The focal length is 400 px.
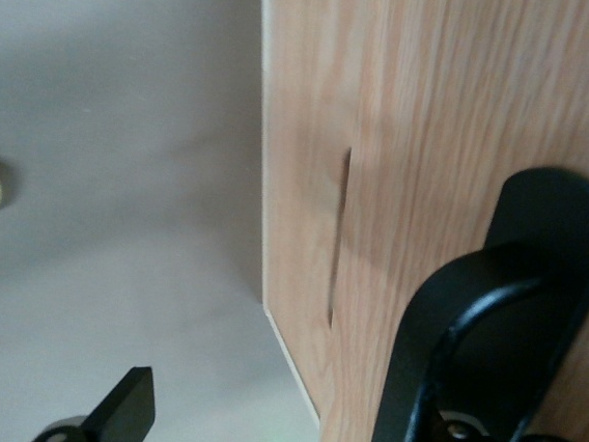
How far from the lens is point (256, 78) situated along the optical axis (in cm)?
31.0

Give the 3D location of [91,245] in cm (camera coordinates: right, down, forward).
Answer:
(-16.5, 2.0, 32.8)

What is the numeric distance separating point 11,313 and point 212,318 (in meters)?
0.17

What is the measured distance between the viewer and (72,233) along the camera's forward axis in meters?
0.32

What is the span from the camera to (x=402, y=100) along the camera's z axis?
157mm

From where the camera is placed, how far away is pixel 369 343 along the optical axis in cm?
20.8

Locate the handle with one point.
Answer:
(504, 310)

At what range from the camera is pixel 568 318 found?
0.10 metres

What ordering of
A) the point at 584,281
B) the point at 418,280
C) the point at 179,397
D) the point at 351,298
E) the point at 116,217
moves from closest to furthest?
the point at 584,281 → the point at 418,280 → the point at 351,298 → the point at 116,217 → the point at 179,397

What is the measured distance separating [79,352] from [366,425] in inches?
11.18

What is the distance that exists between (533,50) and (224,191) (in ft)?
0.90

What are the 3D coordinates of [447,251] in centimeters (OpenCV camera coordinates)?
(5.5, 1.1, 14.4)

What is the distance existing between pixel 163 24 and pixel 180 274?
208mm

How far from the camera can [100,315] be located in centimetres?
36.2

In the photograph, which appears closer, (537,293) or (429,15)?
(537,293)

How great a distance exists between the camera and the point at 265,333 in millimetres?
447

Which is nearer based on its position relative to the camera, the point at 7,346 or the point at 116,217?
the point at 116,217

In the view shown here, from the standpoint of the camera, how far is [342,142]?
8.29 inches
